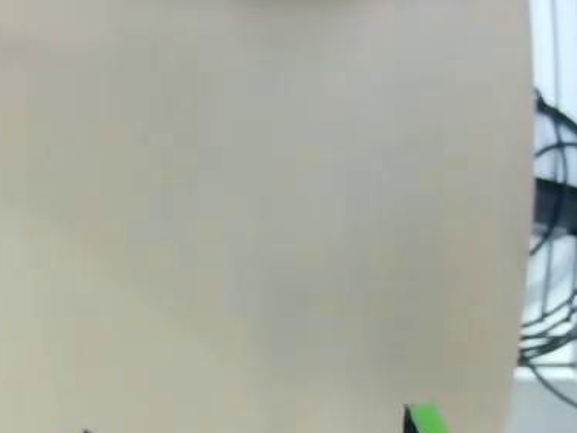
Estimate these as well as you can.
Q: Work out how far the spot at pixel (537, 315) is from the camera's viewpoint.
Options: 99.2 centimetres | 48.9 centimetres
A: 48.9 centimetres
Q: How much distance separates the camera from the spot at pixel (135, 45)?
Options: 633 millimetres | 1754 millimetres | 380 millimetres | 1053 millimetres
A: 380 millimetres
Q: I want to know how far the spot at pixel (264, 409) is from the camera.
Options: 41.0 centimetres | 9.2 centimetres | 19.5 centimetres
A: 41.0 centimetres
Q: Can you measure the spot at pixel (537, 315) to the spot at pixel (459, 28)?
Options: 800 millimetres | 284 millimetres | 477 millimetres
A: 284 millimetres
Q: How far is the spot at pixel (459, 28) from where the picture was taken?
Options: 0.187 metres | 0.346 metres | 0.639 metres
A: 0.346 metres
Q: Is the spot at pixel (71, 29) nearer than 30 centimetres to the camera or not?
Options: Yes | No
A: No
